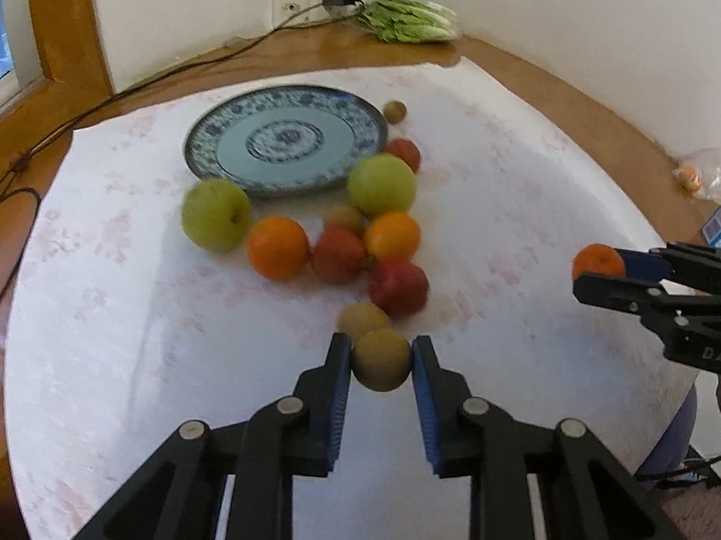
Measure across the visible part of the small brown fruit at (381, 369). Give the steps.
True size ≈ 2.4 cm
Opposite edges: (381, 328), (381, 392)
Size in the image = 392 - 328 = 64 px
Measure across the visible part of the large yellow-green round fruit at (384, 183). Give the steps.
True size ≈ 4.4 cm
Opposite edges: (347, 190), (415, 178)
Size in the image = √((415 - 347)² + (190 - 178)²) = 69 px
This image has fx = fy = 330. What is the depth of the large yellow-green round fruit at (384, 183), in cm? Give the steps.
Depth = focal length · true size / size in the image = 330 · 4.4 / 69 = 21.0 cm
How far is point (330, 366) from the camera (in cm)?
9.8
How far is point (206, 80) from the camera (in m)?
0.357
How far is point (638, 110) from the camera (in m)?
0.477
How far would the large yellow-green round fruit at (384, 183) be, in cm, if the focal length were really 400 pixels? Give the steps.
Depth = focal length · true size / size in the image = 400 · 4.4 / 69 = 25.5 cm
